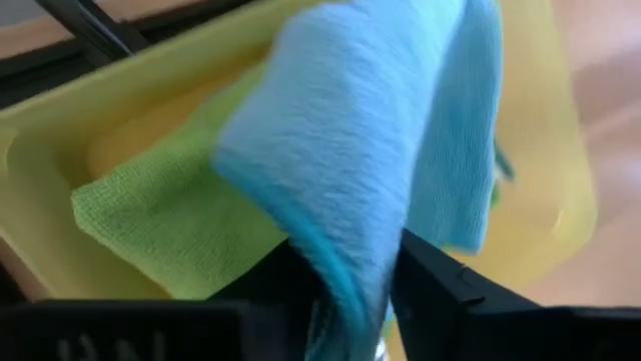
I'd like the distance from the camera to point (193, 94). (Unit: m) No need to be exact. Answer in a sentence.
Point (193, 94) appears at a camera distance of 0.18 metres.
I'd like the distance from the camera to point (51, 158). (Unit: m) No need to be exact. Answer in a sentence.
Point (51, 158) appears at a camera distance of 0.15 metres.
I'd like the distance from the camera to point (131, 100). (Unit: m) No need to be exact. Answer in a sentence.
Point (131, 100) appears at a camera distance of 0.16 metres.
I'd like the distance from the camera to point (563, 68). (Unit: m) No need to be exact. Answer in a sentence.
Point (563, 68) appears at a camera distance of 0.25 metres.
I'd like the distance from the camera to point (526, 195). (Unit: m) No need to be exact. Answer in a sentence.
Point (526, 195) appears at a camera distance of 0.26 metres.
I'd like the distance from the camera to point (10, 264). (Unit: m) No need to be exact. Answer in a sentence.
Point (10, 264) appears at a camera distance of 0.16 metres.
